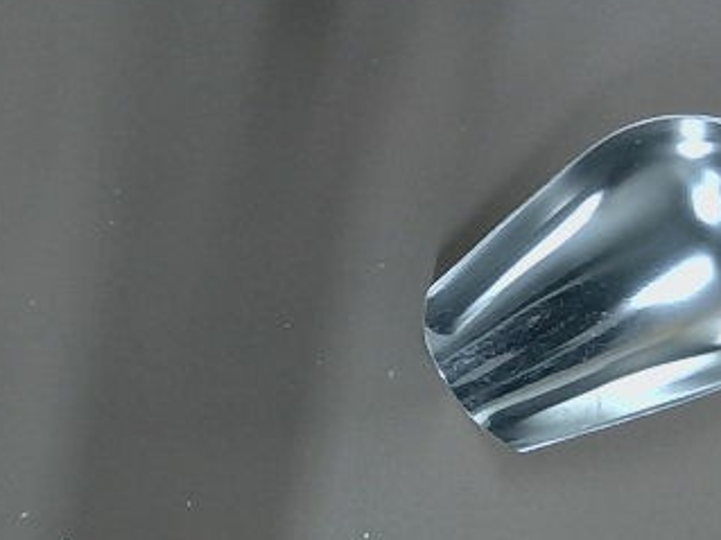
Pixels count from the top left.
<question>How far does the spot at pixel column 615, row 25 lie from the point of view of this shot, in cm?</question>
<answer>Its depth is about 39.4 centimetres.</answer>
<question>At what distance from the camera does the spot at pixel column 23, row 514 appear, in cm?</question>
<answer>41.9 centimetres from the camera.</answer>
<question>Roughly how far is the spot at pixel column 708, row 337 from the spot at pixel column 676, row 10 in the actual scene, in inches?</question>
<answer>Approximately 5.0 inches.</answer>
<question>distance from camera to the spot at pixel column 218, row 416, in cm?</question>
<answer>I'd say 41.1 centimetres.</answer>
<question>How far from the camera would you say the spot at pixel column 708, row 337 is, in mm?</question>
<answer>About 363 millimetres.</answer>
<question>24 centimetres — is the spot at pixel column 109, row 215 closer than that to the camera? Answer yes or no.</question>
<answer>no</answer>
